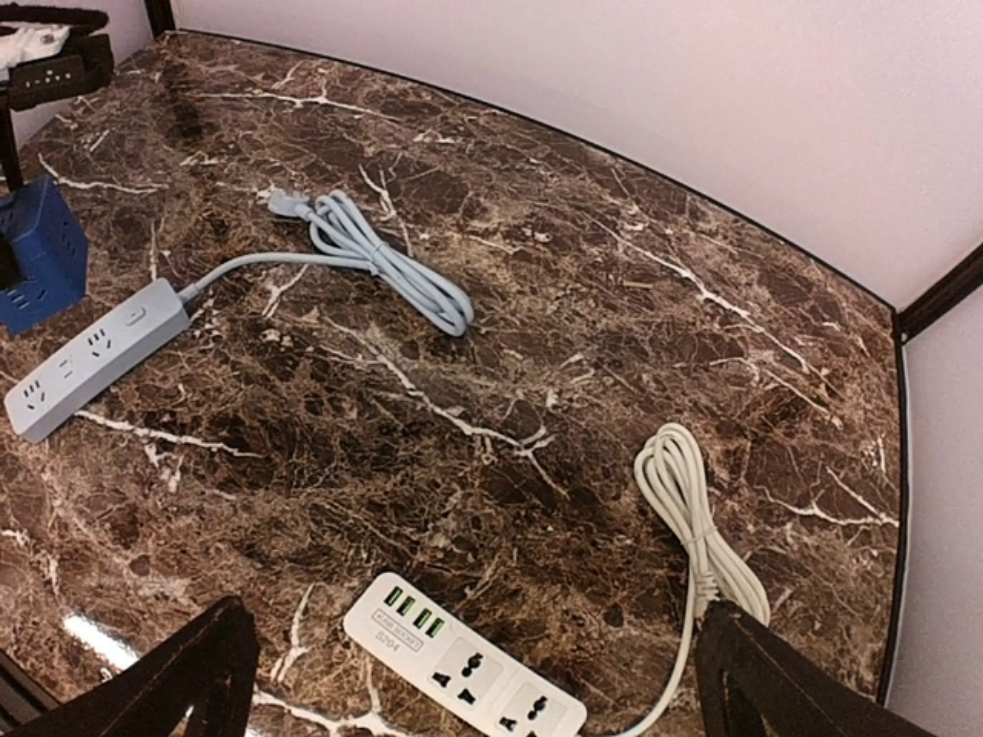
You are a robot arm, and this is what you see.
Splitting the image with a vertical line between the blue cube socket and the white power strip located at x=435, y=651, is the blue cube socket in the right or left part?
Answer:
left
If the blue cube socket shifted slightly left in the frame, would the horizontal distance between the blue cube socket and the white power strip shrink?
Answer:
no
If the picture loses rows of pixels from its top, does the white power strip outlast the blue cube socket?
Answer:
yes
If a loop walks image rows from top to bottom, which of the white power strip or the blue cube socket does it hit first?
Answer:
the blue cube socket
